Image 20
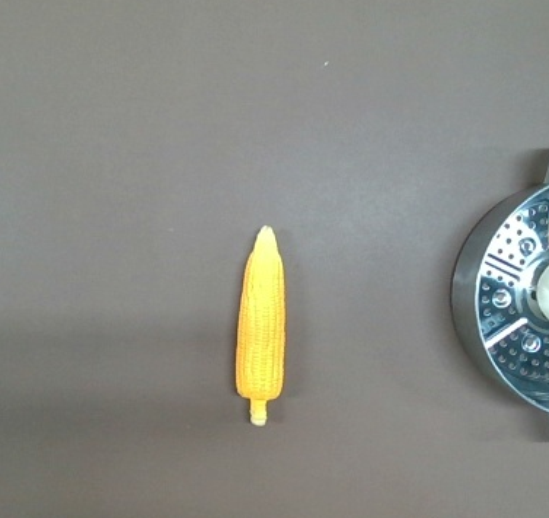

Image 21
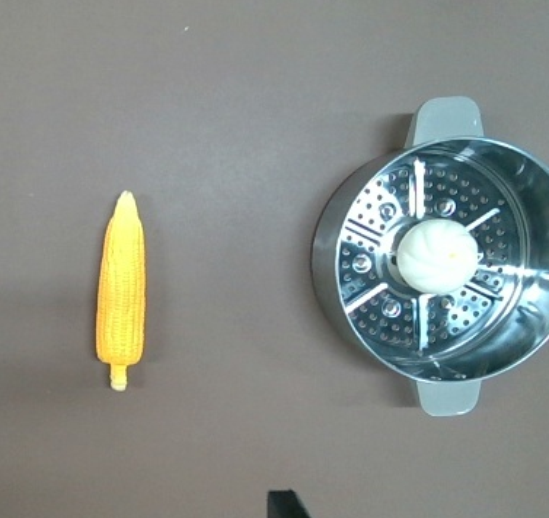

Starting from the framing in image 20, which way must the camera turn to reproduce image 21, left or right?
right

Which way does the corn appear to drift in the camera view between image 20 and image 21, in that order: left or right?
left

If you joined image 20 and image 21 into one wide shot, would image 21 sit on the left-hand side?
no

